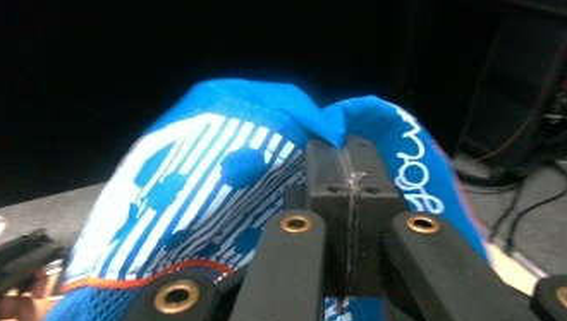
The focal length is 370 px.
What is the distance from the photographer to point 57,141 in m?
1.190

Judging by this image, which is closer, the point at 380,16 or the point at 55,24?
the point at 55,24

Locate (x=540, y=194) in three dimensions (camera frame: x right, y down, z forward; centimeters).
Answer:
(109.2, 14.6, 153.5)

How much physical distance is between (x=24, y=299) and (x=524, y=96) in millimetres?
1452

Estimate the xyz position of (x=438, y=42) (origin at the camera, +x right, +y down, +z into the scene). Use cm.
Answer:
(57.4, -43.7, 133.6)

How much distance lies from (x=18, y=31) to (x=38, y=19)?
6.0cm

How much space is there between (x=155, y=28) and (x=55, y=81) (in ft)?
1.046

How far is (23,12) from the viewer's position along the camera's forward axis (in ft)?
3.149

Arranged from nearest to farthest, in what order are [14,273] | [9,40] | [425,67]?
[14,273]
[9,40]
[425,67]

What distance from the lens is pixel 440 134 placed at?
1491 millimetres

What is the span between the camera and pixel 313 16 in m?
1.254

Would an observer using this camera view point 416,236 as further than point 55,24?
No

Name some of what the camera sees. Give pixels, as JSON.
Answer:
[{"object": "cap", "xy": [212, 175]}]

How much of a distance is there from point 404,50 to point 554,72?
0.499m

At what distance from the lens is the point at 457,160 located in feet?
5.455

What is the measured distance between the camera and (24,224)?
121.0 cm

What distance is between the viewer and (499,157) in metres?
1.498

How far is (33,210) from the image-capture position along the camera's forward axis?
1256 mm
